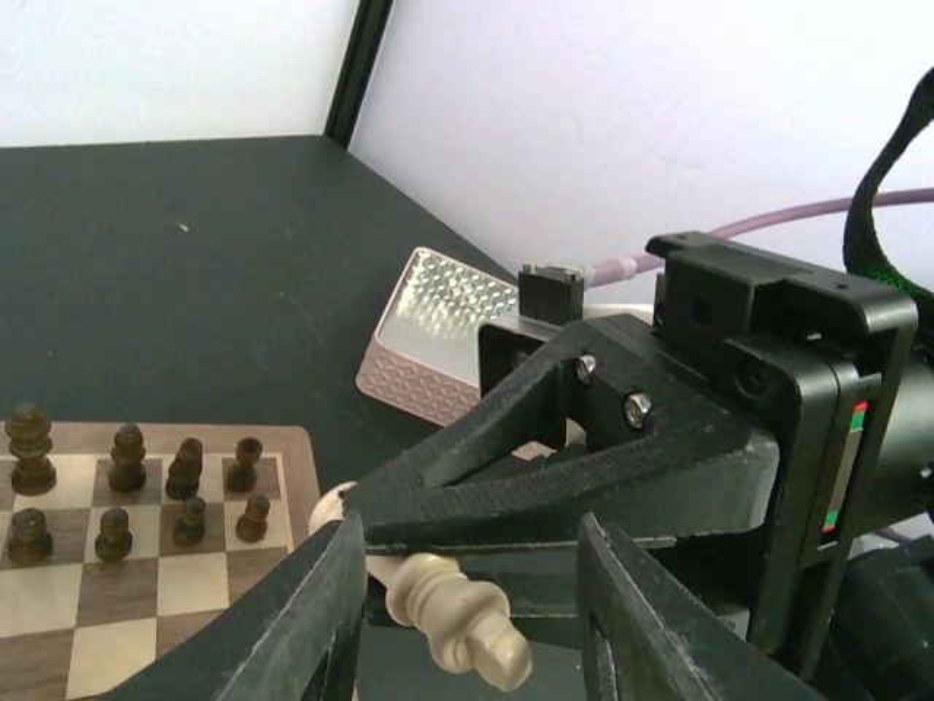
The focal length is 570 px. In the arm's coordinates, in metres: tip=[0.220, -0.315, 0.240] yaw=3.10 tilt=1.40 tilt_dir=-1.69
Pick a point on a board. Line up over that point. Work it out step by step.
Board: pixel (85, 621)
Where the gripper would land: (449, 585)
Gap right in the image: about -0.094 m
Gap up in the image: about 0.069 m, ignoring height (the point only appears below the landing spot because of the viewpoint)
Image right, in the arm's axes = (cos(yaw), sin(yaw)) = (cos(3.10), sin(3.10)) = (-0.999, 0.042)
Image up, in the arm's axes = (-sin(yaw), cos(yaw)) = (-0.042, -0.999)
Move = gap right * image right + gap up * image up = -0.094 * (-0.999, 0.042) + 0.069 * (-0.042, -0.999) = (0.091, -0.073) m
New position = tip + move = (0.220, -0.315) + (0.091, -0.073) = (0.311, -0.388) m
Distance to move = sqrt(0.091^2 + (-0.073)^2) = 0.117 m
Lined up to begin with (within 0.02 m)? 0.117 >= 0.02, so no
